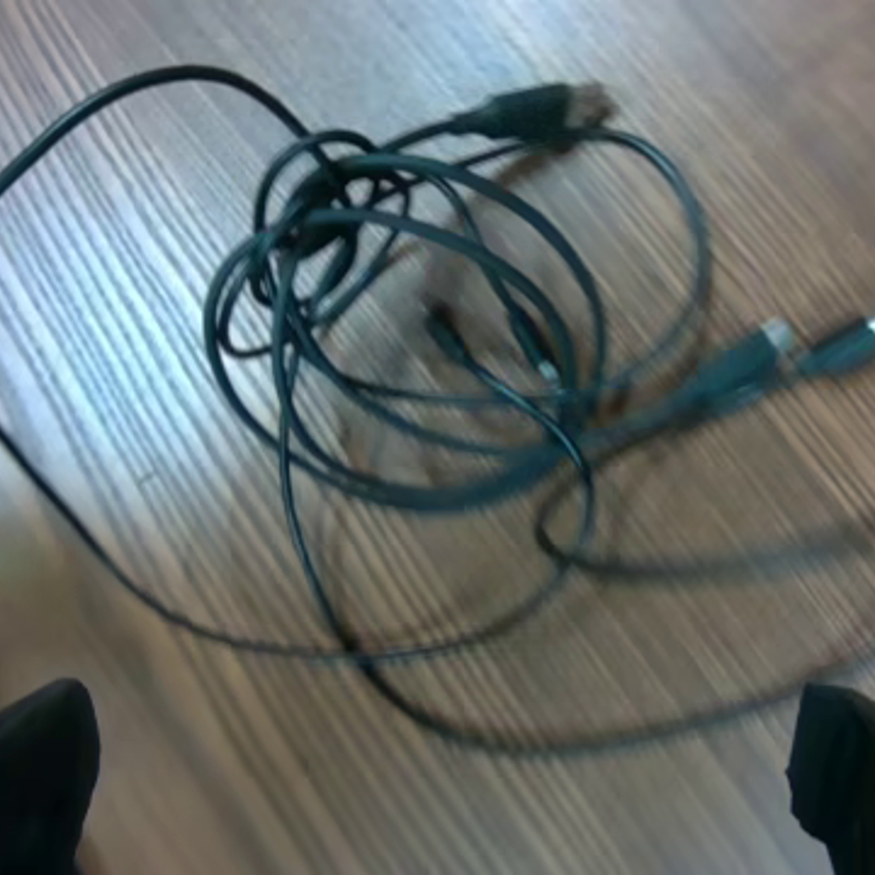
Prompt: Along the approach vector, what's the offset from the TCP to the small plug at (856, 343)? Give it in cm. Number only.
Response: 15.2

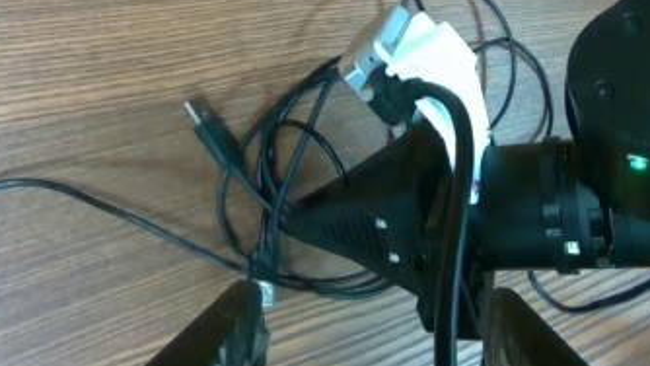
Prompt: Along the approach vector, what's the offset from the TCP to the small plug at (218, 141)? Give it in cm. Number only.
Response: 21.9

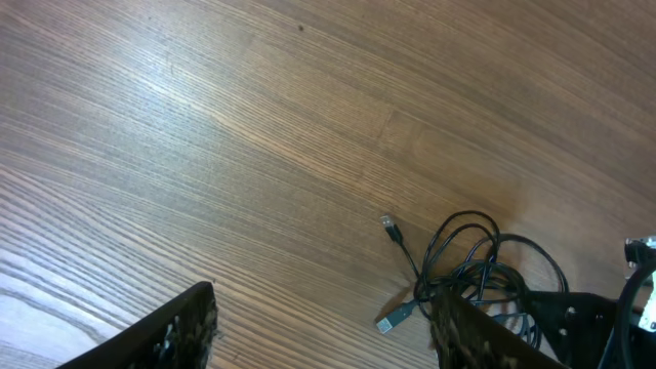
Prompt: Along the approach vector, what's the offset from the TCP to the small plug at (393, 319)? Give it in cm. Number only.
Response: 18.6

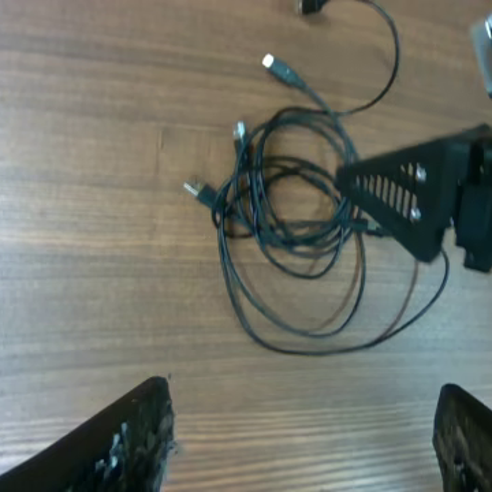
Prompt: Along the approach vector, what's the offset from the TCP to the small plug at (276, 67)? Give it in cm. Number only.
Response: 33.3

